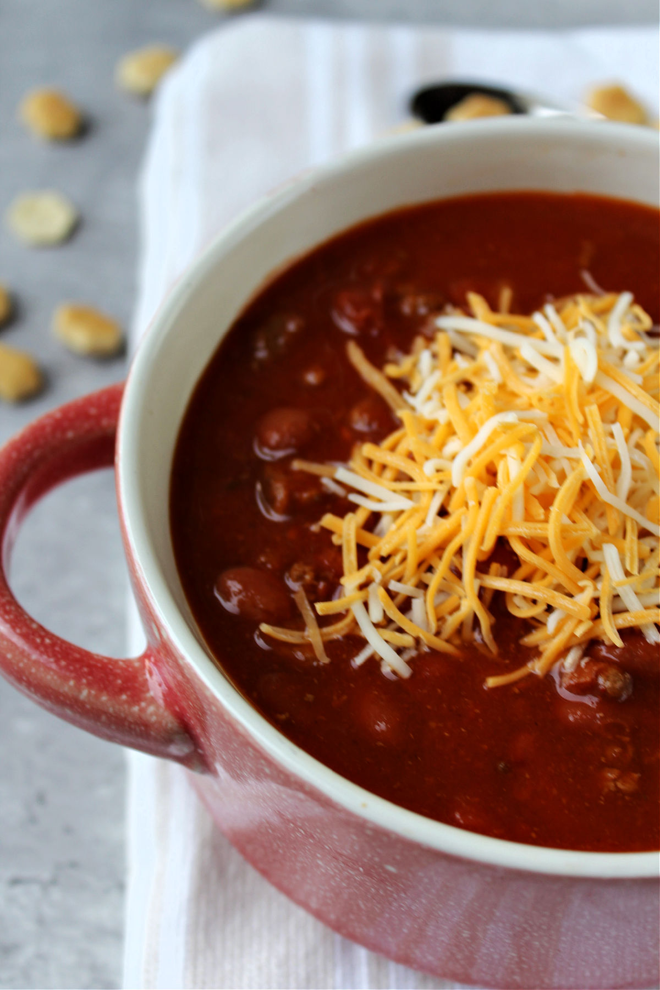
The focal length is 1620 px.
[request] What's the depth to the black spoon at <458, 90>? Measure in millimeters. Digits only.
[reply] 464
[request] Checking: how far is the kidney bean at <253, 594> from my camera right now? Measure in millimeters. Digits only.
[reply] 317
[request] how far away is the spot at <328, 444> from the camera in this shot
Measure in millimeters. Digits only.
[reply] 342
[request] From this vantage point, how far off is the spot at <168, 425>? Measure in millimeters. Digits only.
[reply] 335
